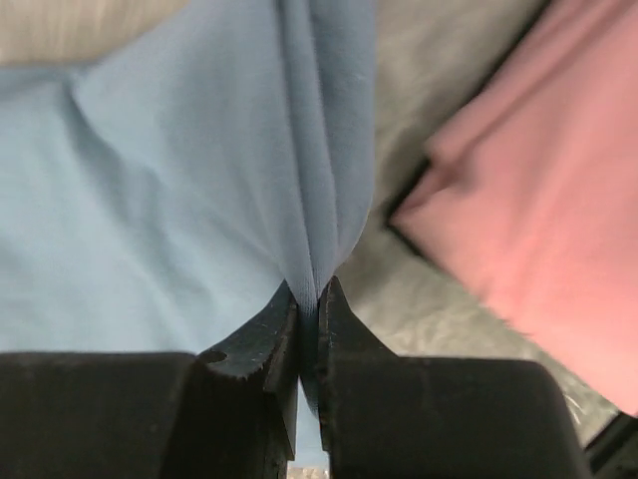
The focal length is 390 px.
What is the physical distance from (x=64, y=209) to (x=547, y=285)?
0.875 feet

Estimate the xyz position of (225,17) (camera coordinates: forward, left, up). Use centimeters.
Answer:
(18.8, 4.9, 10.7)

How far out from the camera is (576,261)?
0.683 ft

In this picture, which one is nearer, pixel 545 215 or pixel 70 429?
pixel 70 429

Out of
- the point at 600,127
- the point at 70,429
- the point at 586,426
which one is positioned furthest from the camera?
the point at 586,426

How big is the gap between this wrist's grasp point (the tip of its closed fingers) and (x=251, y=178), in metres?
0.076

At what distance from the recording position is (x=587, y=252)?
8.15 inches

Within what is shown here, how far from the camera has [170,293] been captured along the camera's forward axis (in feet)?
0.746

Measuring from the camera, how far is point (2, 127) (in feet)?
0.639

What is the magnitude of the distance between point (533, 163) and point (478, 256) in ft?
0.175

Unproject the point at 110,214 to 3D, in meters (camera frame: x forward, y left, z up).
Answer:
(0.211, 0.117, 0.013)

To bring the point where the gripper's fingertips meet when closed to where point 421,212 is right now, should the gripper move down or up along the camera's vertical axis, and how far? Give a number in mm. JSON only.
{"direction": "up", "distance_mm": 31}

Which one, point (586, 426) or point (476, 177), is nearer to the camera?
point (476, 177)

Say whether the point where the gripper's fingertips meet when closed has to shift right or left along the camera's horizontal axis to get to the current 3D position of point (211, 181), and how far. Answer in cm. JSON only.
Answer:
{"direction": "left", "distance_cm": 5.6}

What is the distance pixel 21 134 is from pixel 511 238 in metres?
0.255

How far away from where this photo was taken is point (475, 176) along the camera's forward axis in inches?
7.40

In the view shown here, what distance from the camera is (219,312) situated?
0.755 ft

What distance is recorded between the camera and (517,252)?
203 millimetres

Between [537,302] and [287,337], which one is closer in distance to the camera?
[287,337]

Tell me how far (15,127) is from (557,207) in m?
0.276

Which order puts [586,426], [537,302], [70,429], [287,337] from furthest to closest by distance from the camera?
[586,426]
[537,302]
[287,337]
[70,429]

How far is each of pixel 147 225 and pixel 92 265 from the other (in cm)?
4.3

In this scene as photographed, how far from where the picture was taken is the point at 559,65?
0.582ft

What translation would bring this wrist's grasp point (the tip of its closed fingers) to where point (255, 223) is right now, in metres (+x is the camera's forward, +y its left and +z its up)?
(0.063, 0.033, 0.026)

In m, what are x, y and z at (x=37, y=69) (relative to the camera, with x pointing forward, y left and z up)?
(0.193, 0.144, 0.084)

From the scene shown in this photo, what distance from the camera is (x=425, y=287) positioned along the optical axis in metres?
0.263

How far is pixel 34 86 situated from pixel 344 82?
0.155 metres
